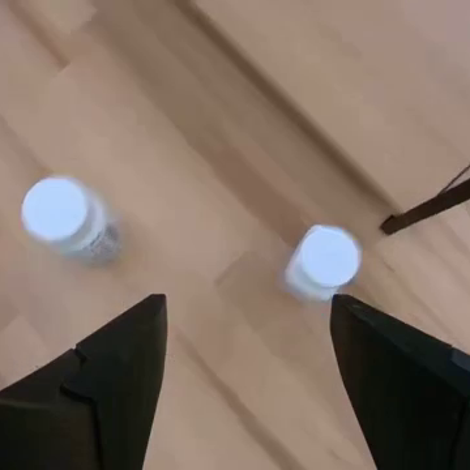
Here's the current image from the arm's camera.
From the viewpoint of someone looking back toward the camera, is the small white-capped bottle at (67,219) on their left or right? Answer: Right.
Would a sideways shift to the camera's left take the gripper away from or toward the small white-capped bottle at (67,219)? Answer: Toward.
